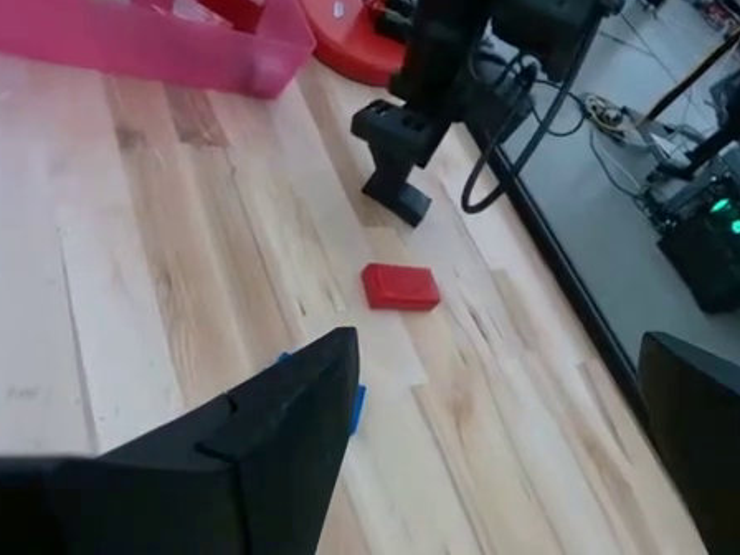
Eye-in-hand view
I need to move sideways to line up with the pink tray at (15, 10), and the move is 29.8 centimetres to the left.
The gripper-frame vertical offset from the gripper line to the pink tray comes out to 8.7 centimetres up.
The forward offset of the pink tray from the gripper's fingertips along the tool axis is 28.8 centimetres.
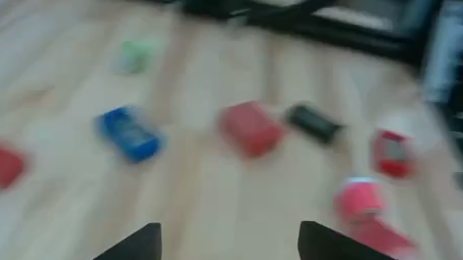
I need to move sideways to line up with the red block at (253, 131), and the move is 4.1 centimetres to the right.
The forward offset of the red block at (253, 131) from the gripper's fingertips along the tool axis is 24.8 centimetres.
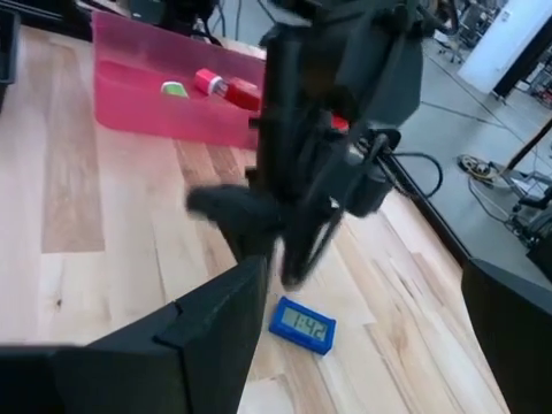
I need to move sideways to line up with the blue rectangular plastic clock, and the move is 4.1 centimetres to the left.
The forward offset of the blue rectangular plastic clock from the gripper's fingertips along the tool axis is 19.8 centimetres.
